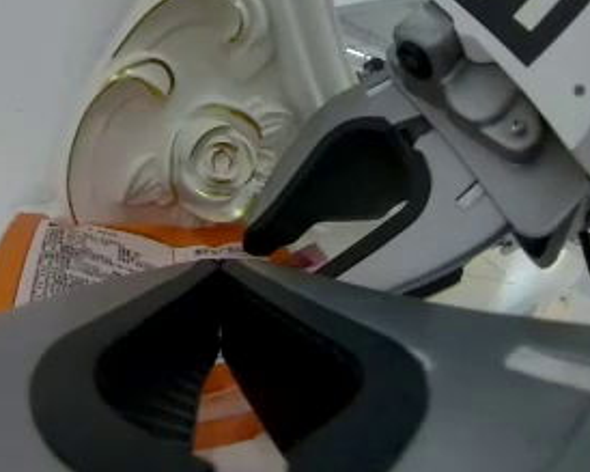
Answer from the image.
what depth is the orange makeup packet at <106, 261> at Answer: 12.8 centimeters from the camera.
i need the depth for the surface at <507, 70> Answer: The camera is 8.1 centimeters from the surface at <507, 70>.
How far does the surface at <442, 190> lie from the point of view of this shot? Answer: Estimated at 12.0 centimeters.
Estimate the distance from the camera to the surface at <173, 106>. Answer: I'd say 15.6 centimeters.
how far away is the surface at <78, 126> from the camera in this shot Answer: I'd say 13.2 centimeters.
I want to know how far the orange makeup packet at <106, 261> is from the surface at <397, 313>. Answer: I get 11.2 centimeters.
